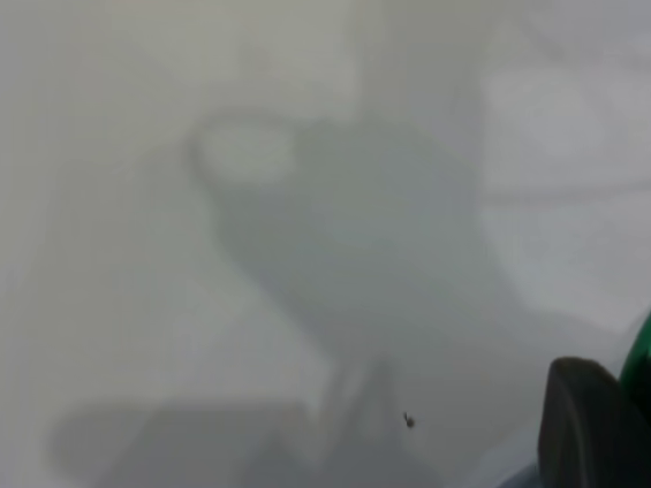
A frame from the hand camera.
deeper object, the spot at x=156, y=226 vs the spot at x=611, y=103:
The spot at x=611, y=103.
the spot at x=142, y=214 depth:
12.0 inches.
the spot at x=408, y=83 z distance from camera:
13.4 inches.
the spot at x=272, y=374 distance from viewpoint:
11.7 inches.
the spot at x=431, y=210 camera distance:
12.9 inches.
